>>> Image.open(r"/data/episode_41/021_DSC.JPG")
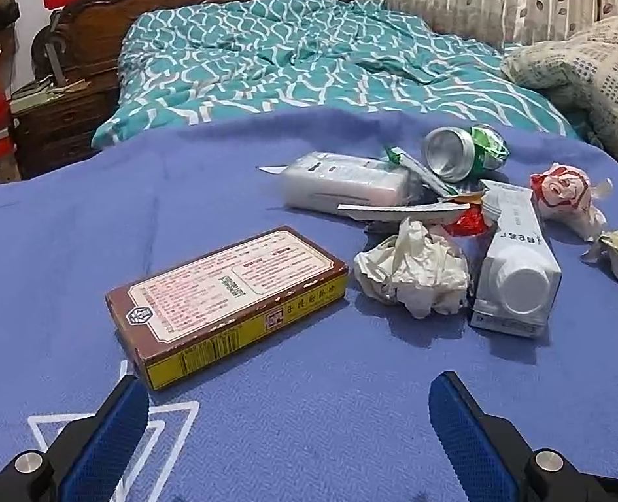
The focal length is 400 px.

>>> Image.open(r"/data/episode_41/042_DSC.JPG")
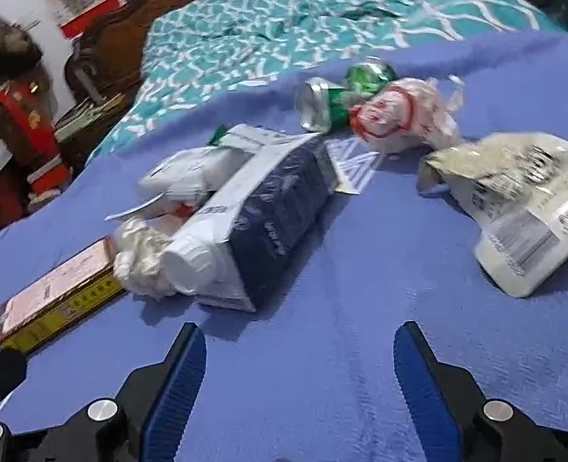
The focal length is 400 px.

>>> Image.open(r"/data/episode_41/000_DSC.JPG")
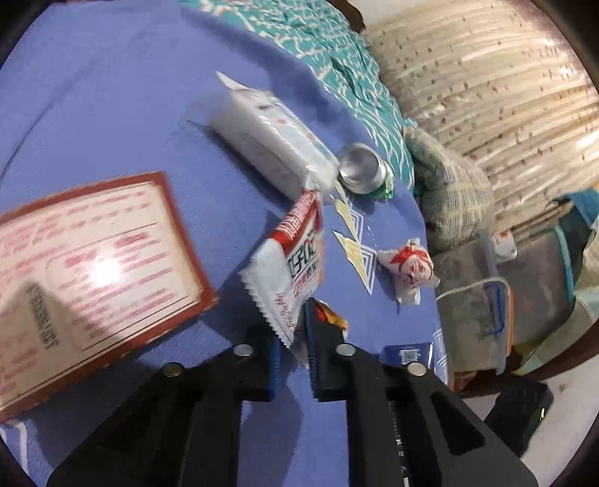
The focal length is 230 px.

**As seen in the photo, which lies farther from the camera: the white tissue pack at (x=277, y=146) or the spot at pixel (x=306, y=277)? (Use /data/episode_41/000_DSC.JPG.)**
the white tissue pack at (x=277, y=146)

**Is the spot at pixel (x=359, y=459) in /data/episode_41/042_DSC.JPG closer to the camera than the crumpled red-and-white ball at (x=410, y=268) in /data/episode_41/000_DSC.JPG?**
yes

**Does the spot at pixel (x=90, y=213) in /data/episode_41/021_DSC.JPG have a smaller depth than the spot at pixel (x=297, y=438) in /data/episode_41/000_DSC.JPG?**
no

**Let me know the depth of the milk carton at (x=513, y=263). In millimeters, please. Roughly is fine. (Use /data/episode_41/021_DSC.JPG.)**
183 millimeters

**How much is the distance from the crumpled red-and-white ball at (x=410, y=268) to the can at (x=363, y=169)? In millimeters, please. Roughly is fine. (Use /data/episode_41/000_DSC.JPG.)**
125 millimeters

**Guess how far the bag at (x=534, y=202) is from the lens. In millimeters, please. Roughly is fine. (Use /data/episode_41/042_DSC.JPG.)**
164 millimeters

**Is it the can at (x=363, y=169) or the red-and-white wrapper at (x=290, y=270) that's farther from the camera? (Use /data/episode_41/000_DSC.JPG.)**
the can

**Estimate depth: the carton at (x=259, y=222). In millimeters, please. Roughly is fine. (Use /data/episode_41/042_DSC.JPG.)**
211 millimeters

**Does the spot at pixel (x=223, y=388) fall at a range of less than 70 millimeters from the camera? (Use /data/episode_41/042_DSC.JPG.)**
no

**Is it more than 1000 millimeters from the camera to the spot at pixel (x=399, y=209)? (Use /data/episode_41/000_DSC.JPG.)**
no

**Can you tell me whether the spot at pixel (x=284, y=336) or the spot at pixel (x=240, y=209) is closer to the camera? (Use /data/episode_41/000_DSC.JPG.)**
the spot at pixel (x=284, y=336)

